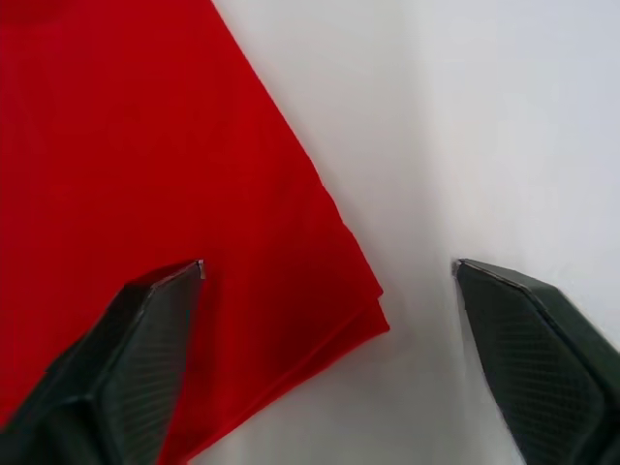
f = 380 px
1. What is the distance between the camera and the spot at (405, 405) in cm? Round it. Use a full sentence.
Looking through the camera, the spot at (405, 405) is about 9 cm away.
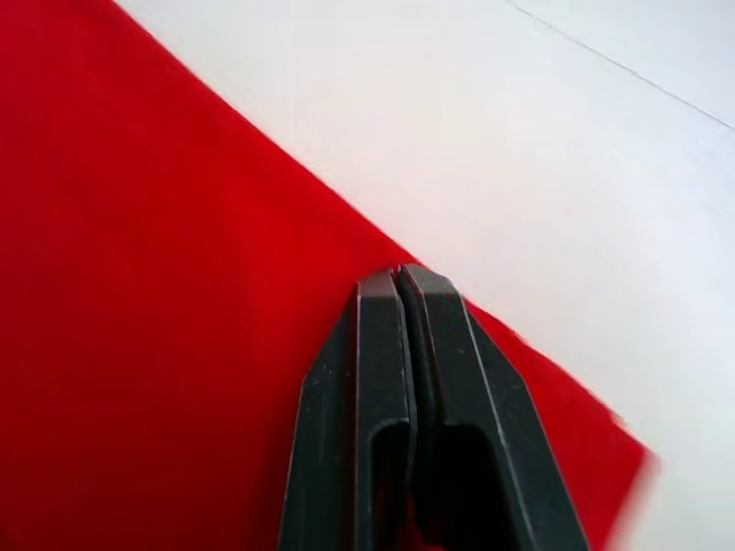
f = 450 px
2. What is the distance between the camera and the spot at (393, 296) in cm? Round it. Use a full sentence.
Looking through the camera, the spot at (393, 296) is about 7 cm away.
